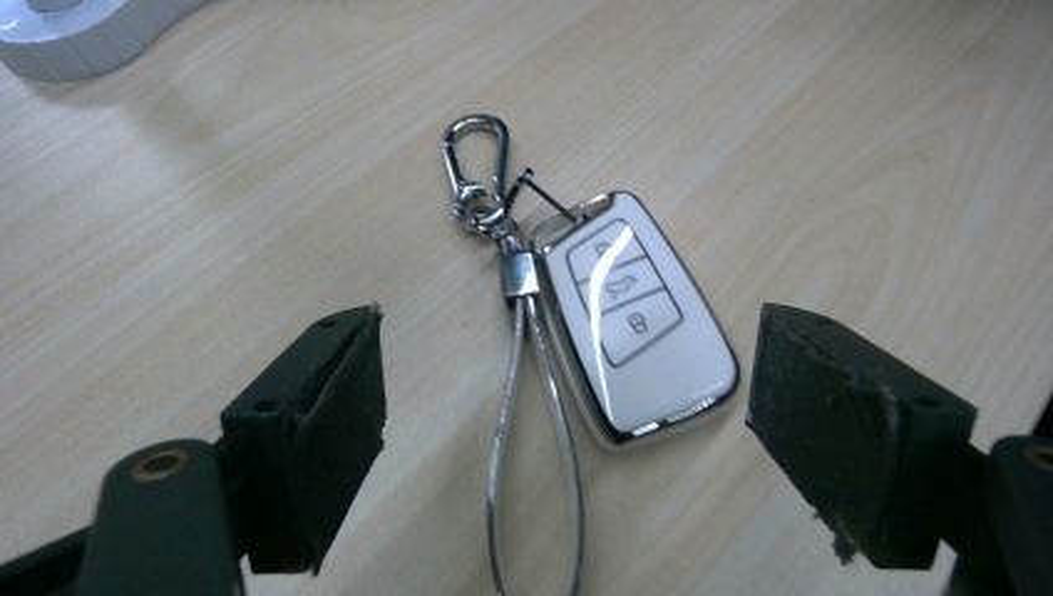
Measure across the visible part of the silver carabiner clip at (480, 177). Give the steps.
Real size ≈ 1.6 cm
Opposite edges: (449, 179), (501, 176)
Size in pixels = √((501 - 449)² + (179 - 176)²) = 52 px
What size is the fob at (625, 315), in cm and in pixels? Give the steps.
Real size ≈ 6.4 cm
Opposite edges: (575, 206), (677, 425)
Size in pixels = √((677 - 575)² + (425 - 206)²) = 242 px
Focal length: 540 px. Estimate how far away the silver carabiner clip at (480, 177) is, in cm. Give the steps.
Depth = focal length · real size / size in pixels = 540 · 1.6 / 52 = 16.6 cm
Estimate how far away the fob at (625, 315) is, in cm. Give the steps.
Depth = focal length · real size / size in pixels = 540 · 6.4 / 242 = 14.3 cm
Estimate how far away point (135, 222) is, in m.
0.161
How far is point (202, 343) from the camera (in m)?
0.144
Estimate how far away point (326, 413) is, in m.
0.073
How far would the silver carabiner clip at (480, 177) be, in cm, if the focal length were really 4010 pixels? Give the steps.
Depth = focal length · real size / size in pixels = 4010 · 1.6 / 52 = 123.4 cm
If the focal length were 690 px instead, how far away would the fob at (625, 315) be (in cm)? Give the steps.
Depth = focal length · real size / size in pixels = 690 · 6.4 / 242 = 18.2 cm
